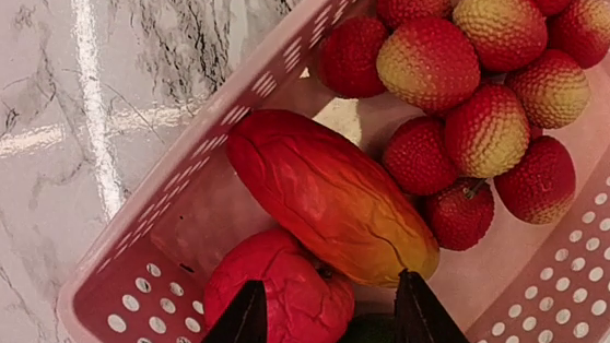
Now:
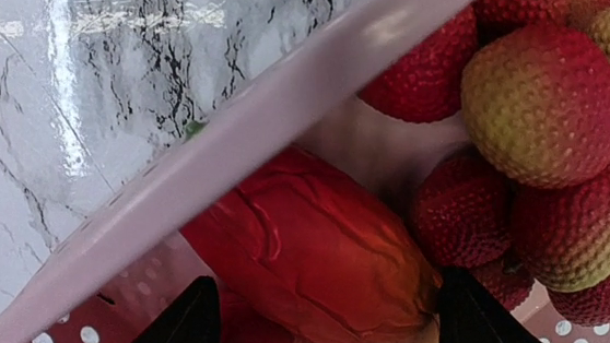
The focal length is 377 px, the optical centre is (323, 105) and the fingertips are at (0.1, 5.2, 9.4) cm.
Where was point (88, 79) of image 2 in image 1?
[170, 104]
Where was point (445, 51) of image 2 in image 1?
[367, 49]
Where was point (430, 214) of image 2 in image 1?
[395, 154]
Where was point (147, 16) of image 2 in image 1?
[205, 61]
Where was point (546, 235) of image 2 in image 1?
[458, 138]
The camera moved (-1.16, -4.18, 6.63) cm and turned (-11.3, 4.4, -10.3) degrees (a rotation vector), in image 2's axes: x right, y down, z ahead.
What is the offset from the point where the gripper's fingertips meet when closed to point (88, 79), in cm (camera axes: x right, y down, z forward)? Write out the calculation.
In image 1: (170, 104)
Lens distortion: significant, but it mostly cancels in the depth
With the camera's turn undone = (170, 104) rotated by (11.3, -4.4, 10.3) degrees = (140, -5)
Parallax in y = -5 - 79 = -84 px
Pixels from centre = -5 - 105 = -110 px
Depth = (focal length · move down - pixels from centre · move ahead) / parallax = (377 · (-4.18) - (-110) · 6.63) / (-84) = (-1575.86 - (-729.3)) / (-84) = -846.56 / (-84) = 10.1 cm
Right of the camera ≈ -7.3 cm
Down from the camera ≈ -0.8 cm
Offset = (right, down, depth) - fingertips = (-7.3, -0.8, 10.1) - (0.1, 5.2, 9.4) = (-7.4, -6.0, 0.7) cm
Between the fingers? no
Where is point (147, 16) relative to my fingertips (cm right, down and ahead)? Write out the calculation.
In image 1: (205, 61)
Lens distortion: significant, but it mostly cancels in the depth
With the camera's turn undone = (205, 61) rotated by (11.3, -4.4, 10.3) degrees = (183, -44)
Parallax in y = -44 - 16 = -60 px
Pixels from centre = -44 - 105 = -149 px
Depth = (focal length · move down - pixels from centre · move ahead) / parallax = (377 · (-4.18) - (-149) · 6.63) / (-60) = (-1575.86 - (-987.87)) / (-60) = -587.99 / (-60) = 9.8 cm
Right of the camera ≈ -5.1 cm
Down from the camera ≈ -2.6 cm
Offset = (right, down, depth) - fingertips = (-5.1, -2.6, 9.8) - (0.1, 5.2, 9.4) = (-5.2, -7.8, 0.4) cm
Between the fingers? no
